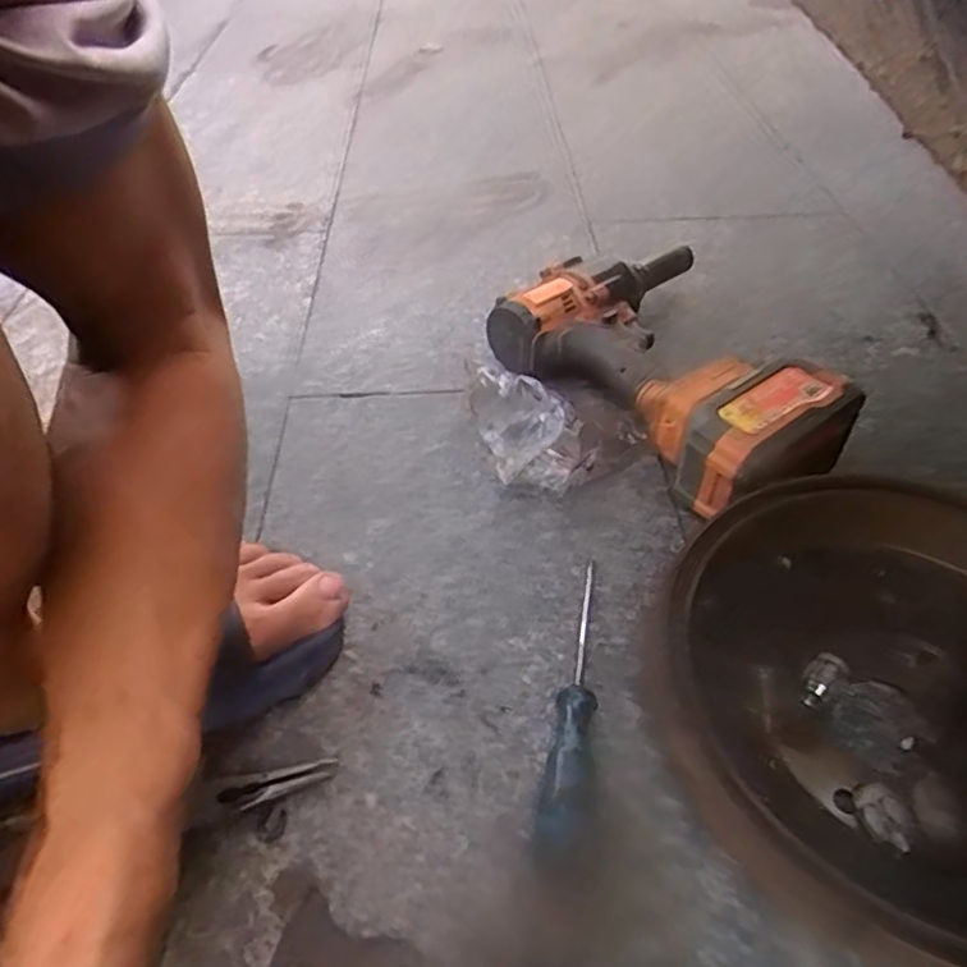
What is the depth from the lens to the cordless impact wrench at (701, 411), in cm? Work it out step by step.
Edges: (555, 265), (823, 473)
Actual span across the view ≈ 27.1 cm
Span in the image = √((823 - 555)² + (473 - 265)²) = 339 px
Focal length ≈ 720 px
Distance from the camera = focal length × actual span / span in the image = 720 × 27.1 / 339 = 57.6 cm
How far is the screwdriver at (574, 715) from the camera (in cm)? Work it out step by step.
Edges: (594, 564), (550, 868)
Actual span across the view ≈ 17.6 cm
Span in the image = √((594 - 550)² + (868 - 564)²) = 307 px
Distance from the camera = focal length × actual span / span in the image = 720 × 17.6 / 307 = 41.3 cm
